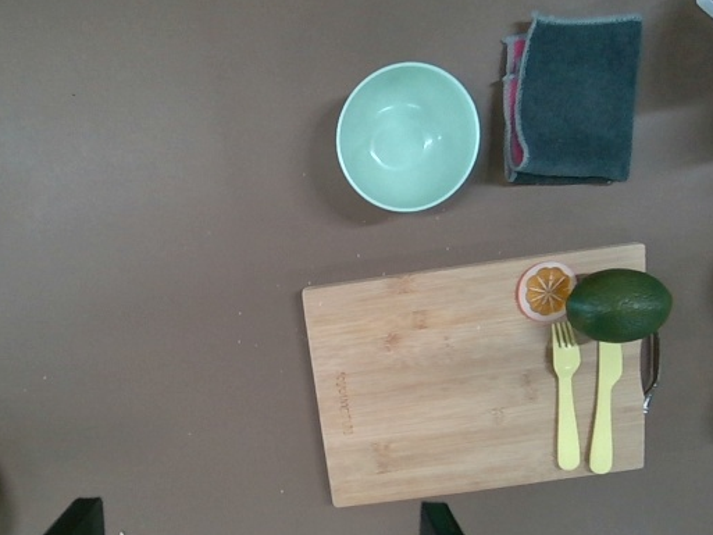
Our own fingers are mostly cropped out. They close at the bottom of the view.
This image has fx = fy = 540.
Prompt: Does the wooden cutting board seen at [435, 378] lie left or right of the jaws? Reply in plain English.
Response: Right, as far as I can tell.

